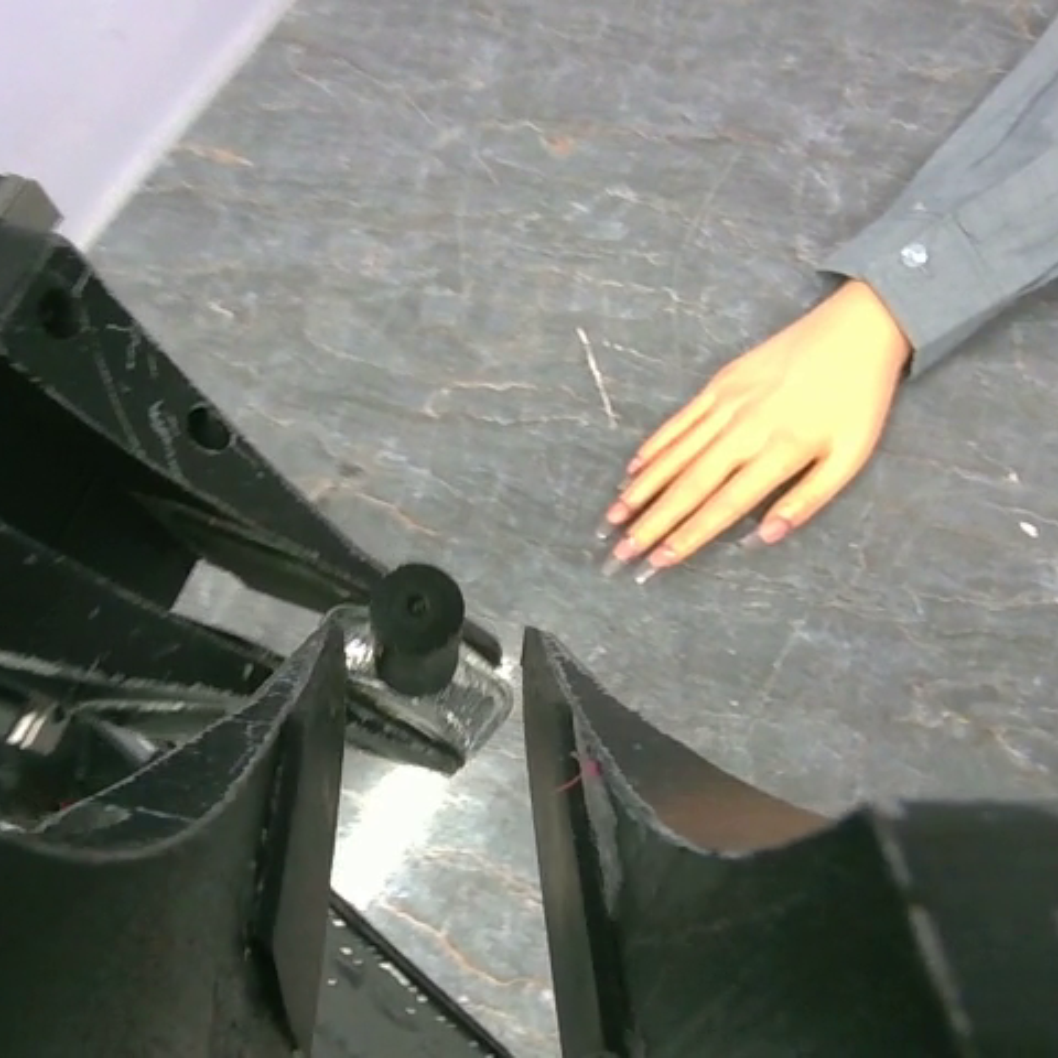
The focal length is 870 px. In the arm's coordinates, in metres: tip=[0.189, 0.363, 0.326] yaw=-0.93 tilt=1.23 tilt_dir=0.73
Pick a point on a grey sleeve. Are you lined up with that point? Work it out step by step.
Grey sleeve: pixel (1039, 186)
Going straight down, the gripper lands at: (434, 651)
Offset right in the picture ≈ 0.240 m
Offset up in the picture ≈ 0.269 m
Picture right, in the arm's axes = (cos(yaw), sin(yaw)) = (cos(-0.93), sin(-0.93)) = (0.598, -0.802)
Picture up, in the arm's axes = (-sin(yaw), cos(yaw)) = (0.802, 0.598)
Move = offset right * picture right + offset up * picture up = 0.240 * (0.598, -0.802) + 0.269 * (0.802, 0.598) = (0.359, -0.032) m
New position = tip + move = (0.189, 0.363) + (0.359, -0.032) = (0.548, 0.331) m
Distance to move = sqrt(0.359^2 + (-0.032)^2) = 0.360 m
Lined up (within 0.02 m)? 0.360 >= 0.02, so no
